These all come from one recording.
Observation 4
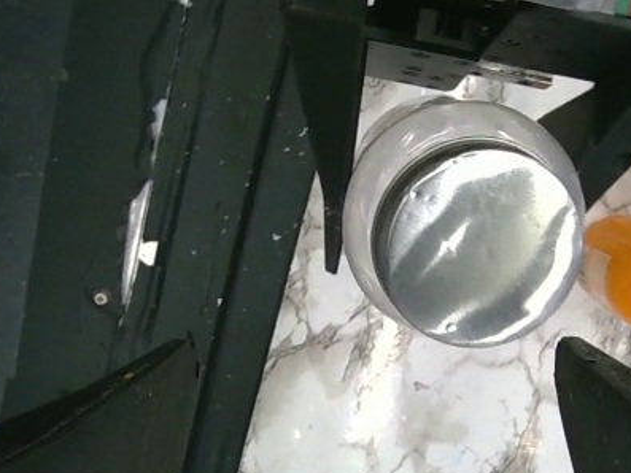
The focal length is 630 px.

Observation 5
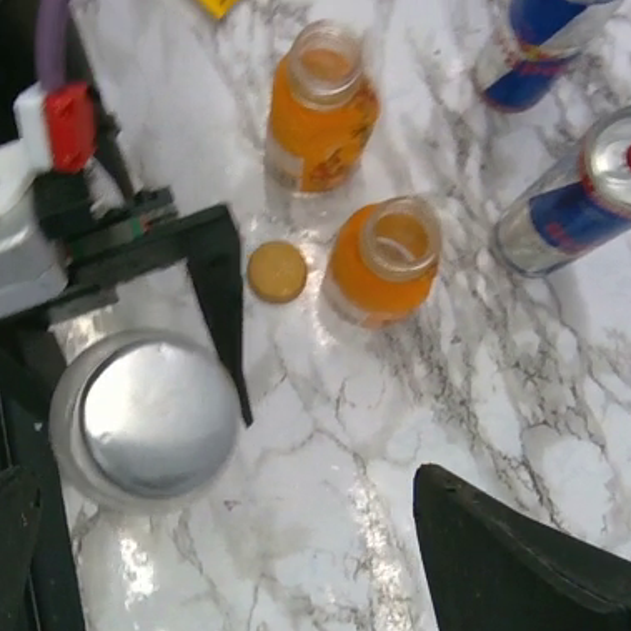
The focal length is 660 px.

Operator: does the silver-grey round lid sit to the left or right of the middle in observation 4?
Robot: right
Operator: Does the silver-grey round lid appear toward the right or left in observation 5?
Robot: left
